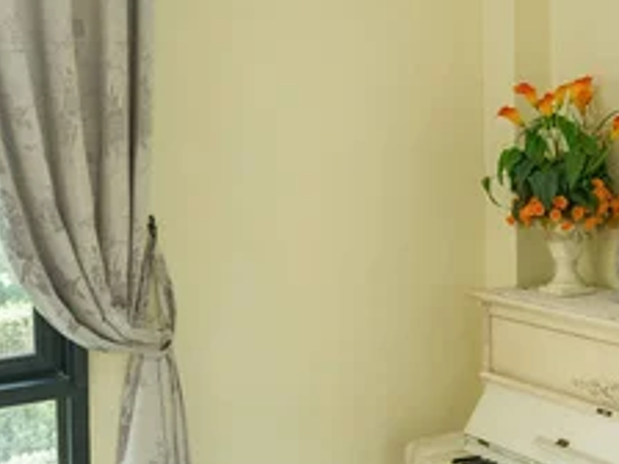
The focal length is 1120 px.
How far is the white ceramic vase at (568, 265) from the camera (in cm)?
280.1
